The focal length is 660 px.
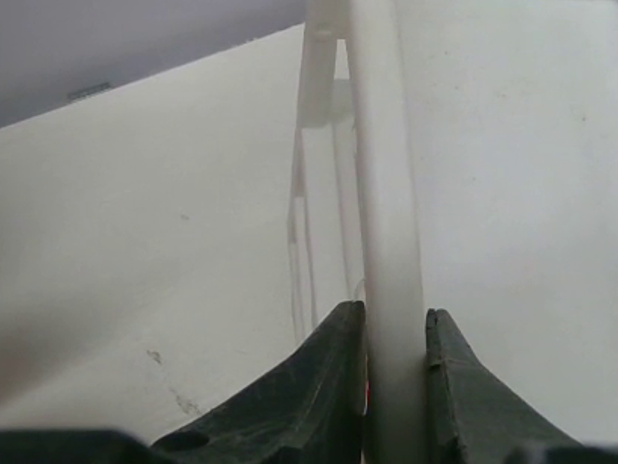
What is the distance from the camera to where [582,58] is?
188 mm

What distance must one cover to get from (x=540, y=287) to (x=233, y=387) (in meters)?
0.221

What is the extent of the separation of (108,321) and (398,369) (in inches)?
11.14

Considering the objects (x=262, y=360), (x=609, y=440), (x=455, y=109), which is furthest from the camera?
(x=262, y=360)

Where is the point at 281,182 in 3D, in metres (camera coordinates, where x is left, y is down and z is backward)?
(0.014, -0.029, -0.390)

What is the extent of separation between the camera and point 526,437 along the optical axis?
7.4 centimetres

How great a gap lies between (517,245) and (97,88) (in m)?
0.314

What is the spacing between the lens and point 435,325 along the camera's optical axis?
0.383ft

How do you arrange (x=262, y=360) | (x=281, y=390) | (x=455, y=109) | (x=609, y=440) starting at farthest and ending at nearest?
(x=262, y=360)
(x=455, y=109)
(x=609, y=440)
(x=281, y=390)

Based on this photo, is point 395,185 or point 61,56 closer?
point 395,185

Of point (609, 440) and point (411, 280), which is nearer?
point (411, 280)

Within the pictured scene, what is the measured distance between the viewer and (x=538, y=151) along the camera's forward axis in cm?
17.6

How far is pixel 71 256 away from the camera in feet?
1.214

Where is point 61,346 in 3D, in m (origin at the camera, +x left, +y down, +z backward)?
(0.123, 0.058, -0.354)

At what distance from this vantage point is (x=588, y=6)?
0.637ft

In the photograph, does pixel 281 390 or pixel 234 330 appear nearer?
pixel 281 390

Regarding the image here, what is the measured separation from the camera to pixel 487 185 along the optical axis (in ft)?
0.565

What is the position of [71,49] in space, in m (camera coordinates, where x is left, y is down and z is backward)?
(0.125, -0.099, -0.381)

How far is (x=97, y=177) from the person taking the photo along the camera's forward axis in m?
0.385

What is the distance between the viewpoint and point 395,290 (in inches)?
4.10

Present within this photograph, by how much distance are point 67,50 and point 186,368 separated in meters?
0.183

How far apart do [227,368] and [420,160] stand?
0.212 meters

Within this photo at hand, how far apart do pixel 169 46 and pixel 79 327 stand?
6.72 inches
